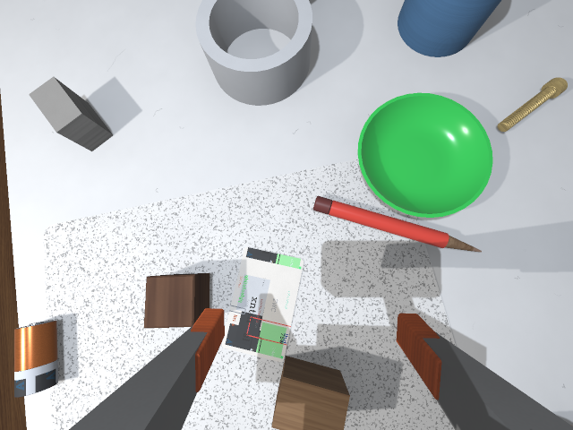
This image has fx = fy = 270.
in-hand camera vertical offset from the gripper's centerline to the block at (310,397) - down: 7.2 cm
side shift to align with the card at (263,304) - left: 3.3 cm
the roll of tape at (260,73) side relative to gripper (left/right) - left
remaining stroke from the jaw tips to the marker at (389,224) - 10.0 cm
wrist image vertical delta from the tool axis to the bowl at (424,155) - up: 9.5 cm
TCP approach offset of the cube at (175,299) - 6.5 cm
